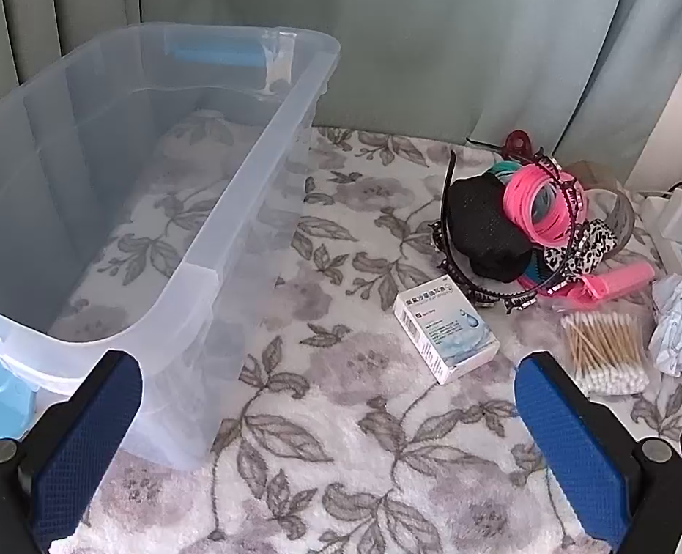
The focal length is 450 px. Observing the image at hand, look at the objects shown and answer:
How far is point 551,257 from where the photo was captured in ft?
1.222

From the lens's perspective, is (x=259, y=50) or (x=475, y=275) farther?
(x=475, y=275)

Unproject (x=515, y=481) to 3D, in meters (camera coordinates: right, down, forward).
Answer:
(0.113, 0.135, 0.257)

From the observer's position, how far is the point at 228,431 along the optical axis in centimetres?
26.9

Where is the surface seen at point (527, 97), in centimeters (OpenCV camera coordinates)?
(20.0, -18.5, 41.9)

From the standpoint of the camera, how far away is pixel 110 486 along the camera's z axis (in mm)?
231

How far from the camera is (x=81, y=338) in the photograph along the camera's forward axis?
300 millimetres

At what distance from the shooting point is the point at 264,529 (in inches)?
9.06

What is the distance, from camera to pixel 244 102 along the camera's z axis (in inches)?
13.99

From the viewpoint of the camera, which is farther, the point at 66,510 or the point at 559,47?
the point at 559,47

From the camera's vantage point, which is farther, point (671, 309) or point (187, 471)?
point (671, 309)

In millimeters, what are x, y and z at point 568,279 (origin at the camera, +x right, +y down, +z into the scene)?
(203, 7, 367)

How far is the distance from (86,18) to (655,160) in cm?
68.4

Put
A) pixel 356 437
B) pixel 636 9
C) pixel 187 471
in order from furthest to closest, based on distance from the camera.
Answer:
pixel 636 9 > pixel 356 437 > pixel 187 471

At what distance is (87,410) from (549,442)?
0.101m

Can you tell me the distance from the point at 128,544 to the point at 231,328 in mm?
150

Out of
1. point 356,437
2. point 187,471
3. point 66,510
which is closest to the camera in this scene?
point 66,510

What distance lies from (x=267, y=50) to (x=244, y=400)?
0.856 ft

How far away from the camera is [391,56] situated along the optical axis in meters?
0.424

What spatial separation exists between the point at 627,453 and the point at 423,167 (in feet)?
1.447

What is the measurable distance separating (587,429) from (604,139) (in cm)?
49.8

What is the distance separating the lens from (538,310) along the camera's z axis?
13.99 inches

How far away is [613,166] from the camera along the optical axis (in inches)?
19.22
